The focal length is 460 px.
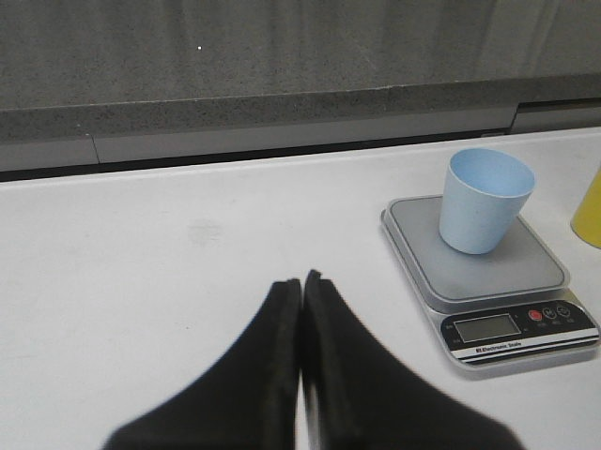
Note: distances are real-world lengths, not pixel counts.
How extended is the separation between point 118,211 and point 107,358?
19.4 centimetres

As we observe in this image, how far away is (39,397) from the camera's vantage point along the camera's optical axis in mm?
360

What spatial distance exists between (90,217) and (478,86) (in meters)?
0.520

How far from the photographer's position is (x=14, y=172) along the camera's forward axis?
0.569 m

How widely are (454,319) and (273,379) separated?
0.374 m

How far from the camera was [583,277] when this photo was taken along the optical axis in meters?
0.482

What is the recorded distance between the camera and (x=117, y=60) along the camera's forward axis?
62.2 centimetres

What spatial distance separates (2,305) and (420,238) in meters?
0.401

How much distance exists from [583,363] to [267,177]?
38.9cm

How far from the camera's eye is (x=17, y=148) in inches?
21.58

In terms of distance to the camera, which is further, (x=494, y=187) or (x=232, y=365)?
(x=494, y=187)

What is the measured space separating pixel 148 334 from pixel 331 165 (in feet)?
1.064

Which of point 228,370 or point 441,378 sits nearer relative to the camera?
point 228,370

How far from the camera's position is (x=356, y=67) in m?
0.637

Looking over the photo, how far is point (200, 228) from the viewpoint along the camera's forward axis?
0.517 metres

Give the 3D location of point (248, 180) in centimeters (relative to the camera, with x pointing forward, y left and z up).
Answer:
(58.9, 6.8, 3.1)

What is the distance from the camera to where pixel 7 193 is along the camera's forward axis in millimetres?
547

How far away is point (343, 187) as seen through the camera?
58.6cm

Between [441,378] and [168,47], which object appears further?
[168,47]

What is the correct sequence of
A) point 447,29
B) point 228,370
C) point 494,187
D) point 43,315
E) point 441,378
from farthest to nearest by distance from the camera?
point 447,29 > point 494,187 > point 43,315 > point 441,378 > point 228,370

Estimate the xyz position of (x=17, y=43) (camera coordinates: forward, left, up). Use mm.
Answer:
(649, 397, 225)

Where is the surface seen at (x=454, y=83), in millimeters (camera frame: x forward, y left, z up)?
(616, -203, 160)

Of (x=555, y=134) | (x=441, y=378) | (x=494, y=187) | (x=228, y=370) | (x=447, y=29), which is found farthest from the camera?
(x=447, y=29)
